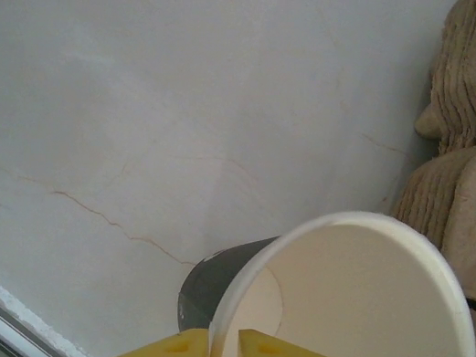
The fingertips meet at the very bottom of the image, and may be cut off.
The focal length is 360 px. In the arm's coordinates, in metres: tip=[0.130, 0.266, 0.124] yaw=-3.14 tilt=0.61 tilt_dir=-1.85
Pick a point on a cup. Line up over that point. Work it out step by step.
Cup: pixel (358, 301)
Where the gripper would land: (187, 303)
Error right in the picture ~ 0.059 m
Error up in the picture ~ 0.007 m
Picture right, in the arm's axes = (cos(yaw), sin(yaw)) = (cos(-3.14), sin(-3.14)) = (-1.000, -0.002)
Picture up, in the arm's axes = (-sin(yaw), cos(yaw)) = (0.002, -1.000)
Move = error right * picture right + error up * picture up = 0.059 * (-1.000, -0.002) + 0.007 * (0.002, -1.000) = (-0.059, -0.007) m
Target = tip + move = (0.130, 0.266) + (-0.059, -0.007) = (0.071, 0.259) m
Distance to move = sqrt((-0.059)**2 + (-0.007)**2) = 0.059 m
Lined up before the move (within 0.02 m)? 0.059 >= 0.02, so no
